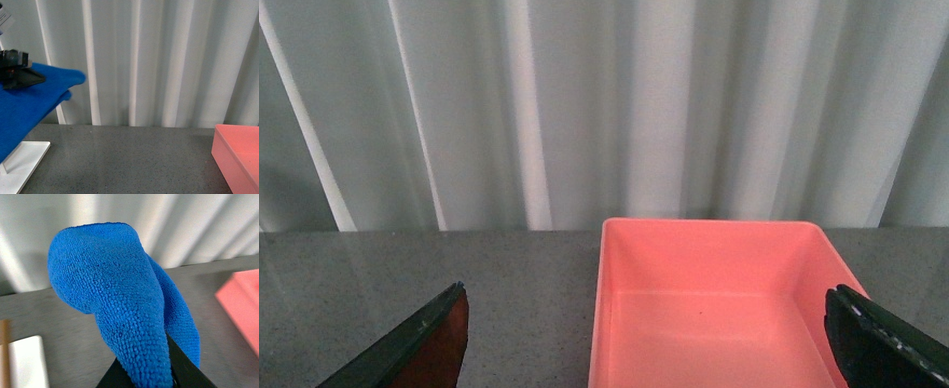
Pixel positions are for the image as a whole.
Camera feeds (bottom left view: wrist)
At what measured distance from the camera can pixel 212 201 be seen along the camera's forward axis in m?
0.38

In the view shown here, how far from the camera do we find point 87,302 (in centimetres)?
9.3

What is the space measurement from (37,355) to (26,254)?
0.21 m

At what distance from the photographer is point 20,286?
38.2 centimetres

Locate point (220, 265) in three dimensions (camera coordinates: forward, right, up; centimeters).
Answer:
(66.6, 38.0, 11.7)

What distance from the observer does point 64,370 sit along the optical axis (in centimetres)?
32.4

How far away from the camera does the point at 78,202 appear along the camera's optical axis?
0.28 metres

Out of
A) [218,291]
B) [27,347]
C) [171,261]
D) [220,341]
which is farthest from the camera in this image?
[218,291]

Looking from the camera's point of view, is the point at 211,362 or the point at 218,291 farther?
the point at 218,291

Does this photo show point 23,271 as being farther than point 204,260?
No

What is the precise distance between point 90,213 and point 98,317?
0.952 feet

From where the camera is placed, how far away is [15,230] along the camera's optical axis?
0.937ft

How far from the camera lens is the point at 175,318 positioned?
12.3cm

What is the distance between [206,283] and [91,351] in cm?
46.4

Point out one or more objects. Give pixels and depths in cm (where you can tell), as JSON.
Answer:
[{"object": "towel", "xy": [113, 295], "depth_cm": 8.0}, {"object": "wooden rod", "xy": [4, 352]}]

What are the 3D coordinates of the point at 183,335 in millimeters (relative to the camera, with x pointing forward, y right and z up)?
(117, 39, -31)

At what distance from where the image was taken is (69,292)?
98mm

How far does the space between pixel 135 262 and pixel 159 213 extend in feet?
1.04
